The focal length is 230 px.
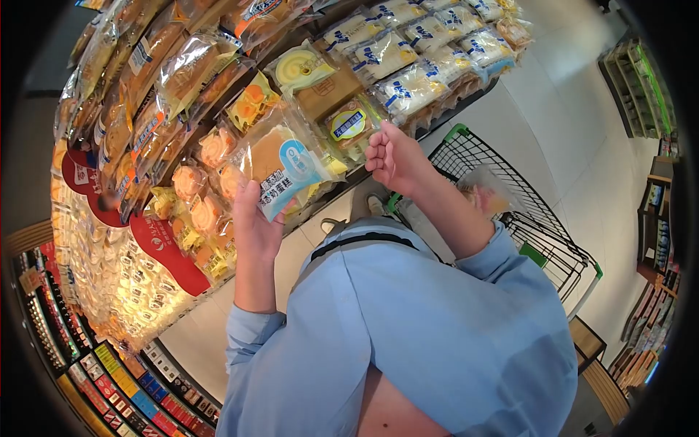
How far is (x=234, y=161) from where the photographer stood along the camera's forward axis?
26.3 cm

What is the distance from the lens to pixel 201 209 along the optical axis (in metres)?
0.41

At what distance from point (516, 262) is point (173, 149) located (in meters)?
0.65

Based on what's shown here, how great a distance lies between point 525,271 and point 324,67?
472mm

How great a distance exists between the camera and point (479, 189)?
763 mm

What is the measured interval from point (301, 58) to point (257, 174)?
244mm

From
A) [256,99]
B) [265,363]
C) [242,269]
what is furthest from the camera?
[256,99]

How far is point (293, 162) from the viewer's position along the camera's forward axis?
0.822 feet

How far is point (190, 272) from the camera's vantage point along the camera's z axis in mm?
452

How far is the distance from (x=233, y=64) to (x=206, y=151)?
7.30 inches

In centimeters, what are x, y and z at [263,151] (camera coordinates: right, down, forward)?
(-10.4, -7.8, 25.9)

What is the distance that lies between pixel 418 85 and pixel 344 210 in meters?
1.15

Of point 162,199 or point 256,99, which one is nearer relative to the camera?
point 256,99

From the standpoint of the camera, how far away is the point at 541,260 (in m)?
0.65

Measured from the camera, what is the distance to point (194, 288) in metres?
0.43

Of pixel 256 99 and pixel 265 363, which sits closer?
pixel 265 363

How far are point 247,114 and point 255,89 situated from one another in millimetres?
49

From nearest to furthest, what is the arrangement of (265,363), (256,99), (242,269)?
(265,363) < (242,269) < (256,99)

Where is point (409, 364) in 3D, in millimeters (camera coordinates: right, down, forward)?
(59, 141, 170)

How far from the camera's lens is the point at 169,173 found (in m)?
0.42

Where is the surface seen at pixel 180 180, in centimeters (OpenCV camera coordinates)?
(-37.5, -7.6, 40.0)

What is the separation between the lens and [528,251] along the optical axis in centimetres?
71.7
